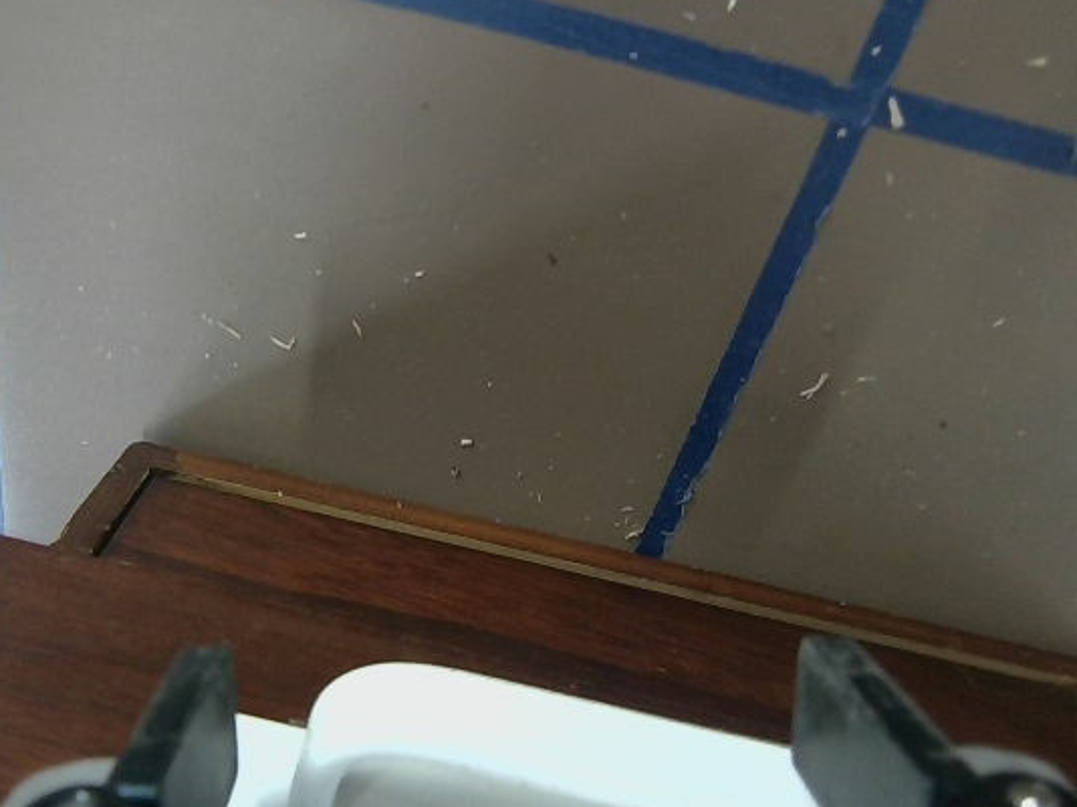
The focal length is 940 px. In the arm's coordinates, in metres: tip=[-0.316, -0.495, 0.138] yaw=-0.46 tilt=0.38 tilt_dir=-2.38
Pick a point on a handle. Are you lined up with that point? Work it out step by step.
Handle: at (472, 737)
Going straight down, the gripper lands at: (557, 300)
Gap right in the picture ≈ -0.007 m
Gap up in the picture ≈ -0.020 m
Picture right, in the arm's axes = (cos(yaw), sin(yaw)) = (cos(-0.46), sin(-0.46)) = (0.896, -0.444)
Picture up, in the arm's axes = (-sin(yaw), cos(yaw)) = (0.444, 0.896)
Move = gap right × picture right + gap up × picture up = -0.007 × (0.896, -0.444) + (-0.020) × (0.444, 0.896) = (-0.015, -0.015) m
Target = tip + move = (-0.316, -0.495) + (-0.015, -0.015) = (-0.331, -0.510) m
Distance to move = √((-0.015)² + (-0.015)²) = 0.021 m
Lined up (within 0.02 m)? 0.021 ≥ 0.02, so no
